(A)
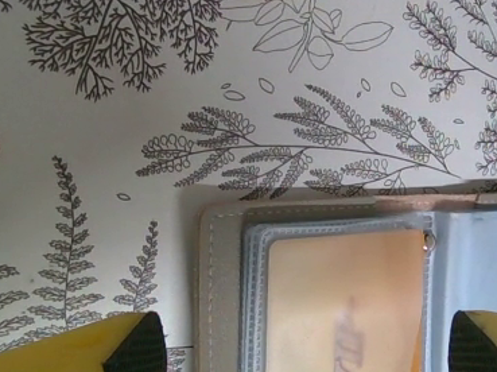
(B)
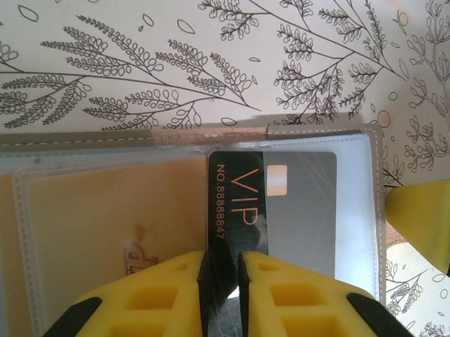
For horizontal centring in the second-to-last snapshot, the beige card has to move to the left.
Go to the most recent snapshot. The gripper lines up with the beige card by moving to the left.
